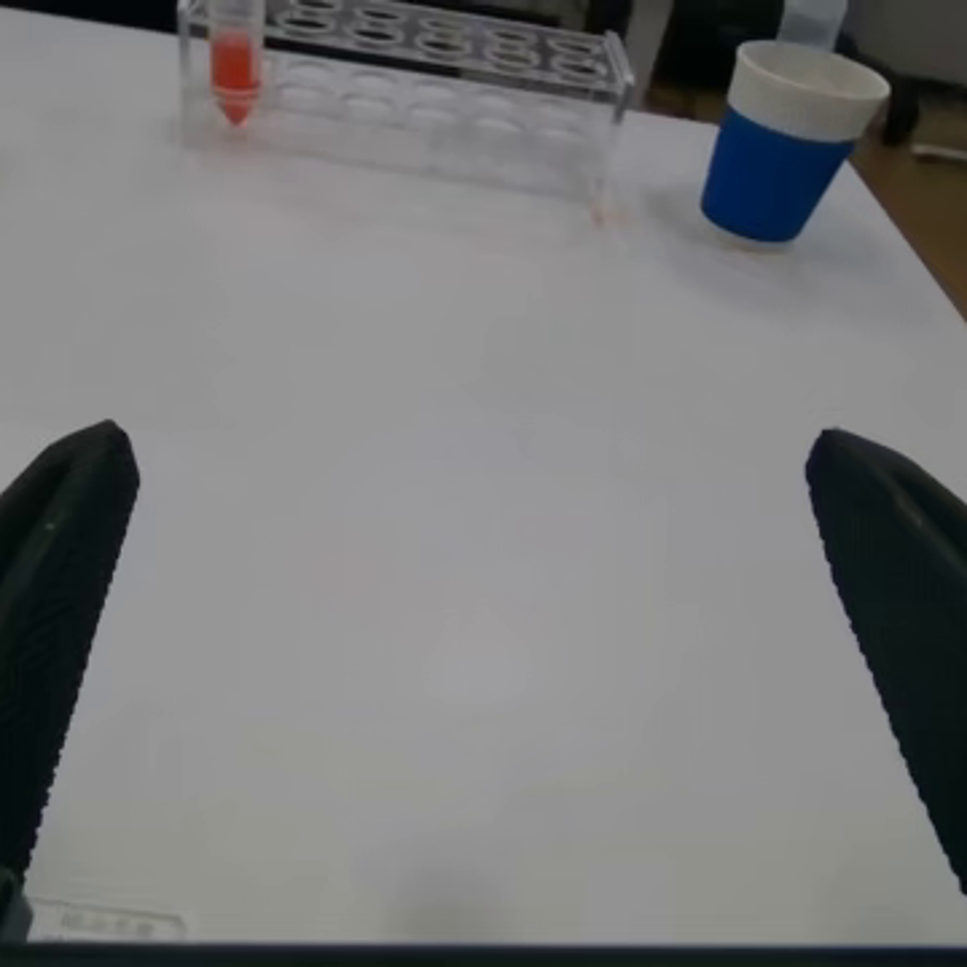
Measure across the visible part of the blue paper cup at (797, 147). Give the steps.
Actual size: about 6.5 cm
Edges: (721, 129), (844, 159)
Size in pixels = sqrt((844 - 721)^2 + (159 - 129)^2) = 127 px
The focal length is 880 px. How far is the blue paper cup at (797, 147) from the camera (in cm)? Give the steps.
Distance = focal length * actual size / size in pixels = 880 * 6.5 / 127 = 45.0 cm
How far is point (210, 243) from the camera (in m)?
0.423
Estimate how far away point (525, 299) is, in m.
0.424
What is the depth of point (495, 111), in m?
0.527
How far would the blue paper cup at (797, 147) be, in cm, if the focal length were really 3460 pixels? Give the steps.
Distance = focal length * actual size / size in pixels = 3460 * 6.5 / 127 = 177.1 cm
